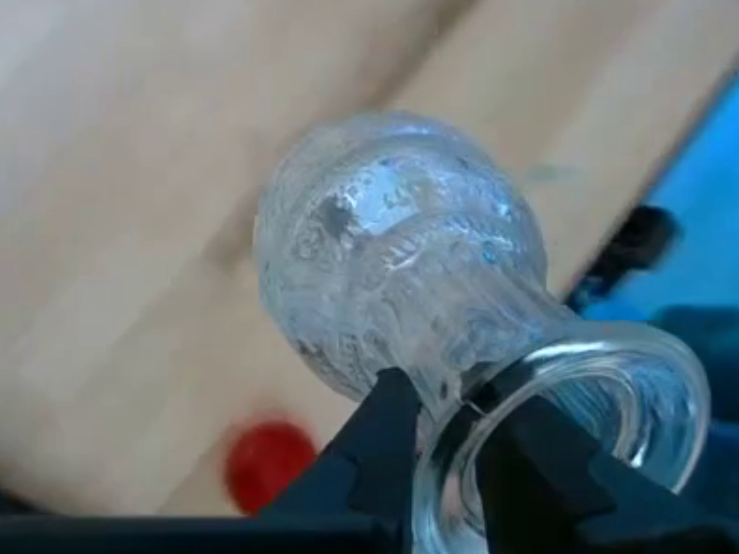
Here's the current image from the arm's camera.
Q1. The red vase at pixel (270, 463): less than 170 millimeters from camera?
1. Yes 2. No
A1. 2

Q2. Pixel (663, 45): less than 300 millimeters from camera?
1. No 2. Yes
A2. 1

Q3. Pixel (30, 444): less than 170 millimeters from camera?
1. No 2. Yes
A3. 1

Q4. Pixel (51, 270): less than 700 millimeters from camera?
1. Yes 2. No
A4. 1

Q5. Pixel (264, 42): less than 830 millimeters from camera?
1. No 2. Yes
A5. 2

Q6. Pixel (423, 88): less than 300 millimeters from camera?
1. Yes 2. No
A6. 2

